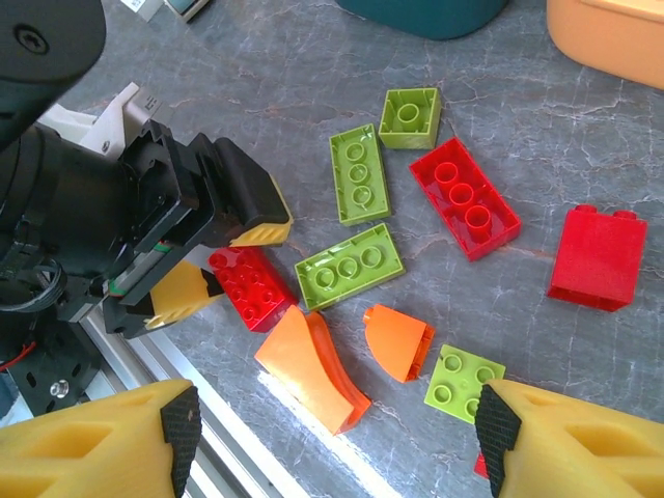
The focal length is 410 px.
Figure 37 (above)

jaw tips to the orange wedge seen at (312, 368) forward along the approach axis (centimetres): 9.8
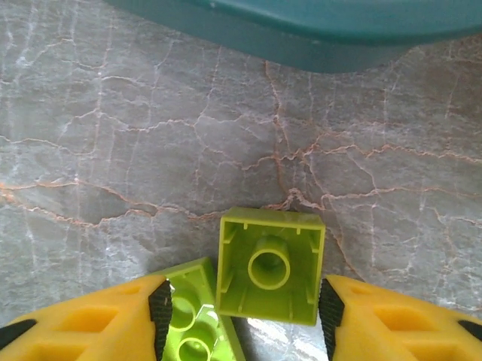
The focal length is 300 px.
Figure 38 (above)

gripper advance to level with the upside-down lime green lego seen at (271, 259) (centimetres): 0.9
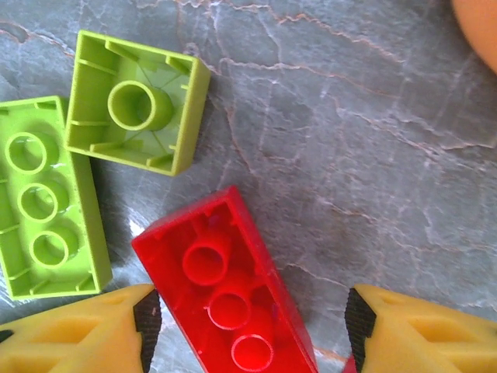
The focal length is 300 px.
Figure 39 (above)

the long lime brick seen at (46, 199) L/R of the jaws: left
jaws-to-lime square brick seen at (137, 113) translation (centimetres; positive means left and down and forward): 3.6, -5.1, 2.6
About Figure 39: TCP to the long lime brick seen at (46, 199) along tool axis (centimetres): 1.9
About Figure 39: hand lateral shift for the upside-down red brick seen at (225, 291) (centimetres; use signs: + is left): 0.8
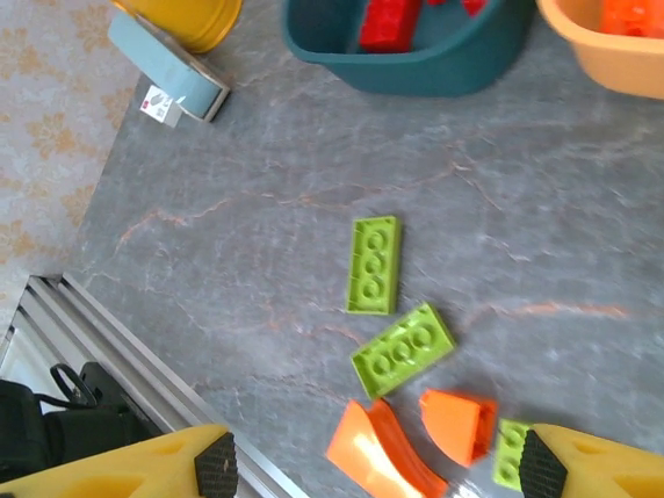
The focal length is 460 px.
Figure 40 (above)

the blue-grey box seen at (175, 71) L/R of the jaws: left
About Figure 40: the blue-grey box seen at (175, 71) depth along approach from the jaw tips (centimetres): 36.9
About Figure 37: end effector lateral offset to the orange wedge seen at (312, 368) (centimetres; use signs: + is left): 1.3
